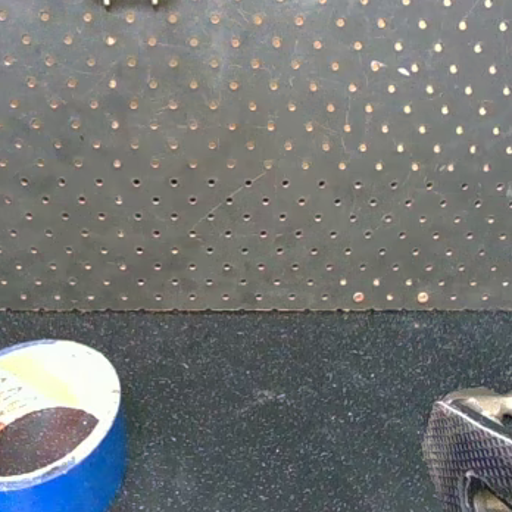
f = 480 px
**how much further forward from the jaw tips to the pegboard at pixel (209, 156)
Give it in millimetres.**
245 mm

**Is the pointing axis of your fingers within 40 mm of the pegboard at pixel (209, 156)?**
yes

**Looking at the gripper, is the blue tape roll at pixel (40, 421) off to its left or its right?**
left

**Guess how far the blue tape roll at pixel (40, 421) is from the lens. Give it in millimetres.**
276 mm

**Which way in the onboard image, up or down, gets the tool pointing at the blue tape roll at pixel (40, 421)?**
down

